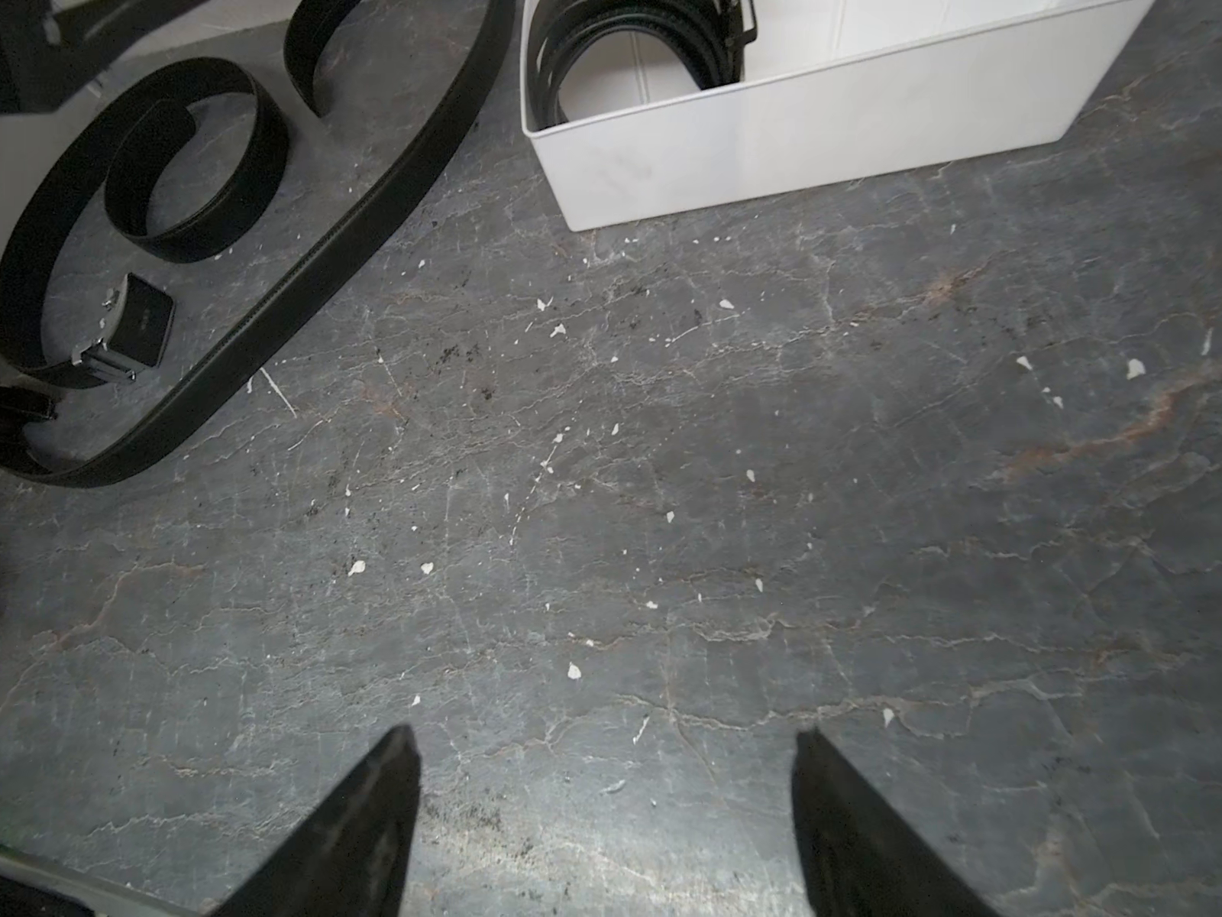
In the actual world, the belt buckle seen at [126, 351] is how far from the strap seen at [299, 294]? -> 16.0 centimetres
How big is the belt buckle seen at [126, 351] along its longest side? -> 8.4 centimetres
Depth check: which is nearer the camera, the belt buckle seen at [126, 351] or the coiled black belt seen at [121, 154]? -> the belt buckle
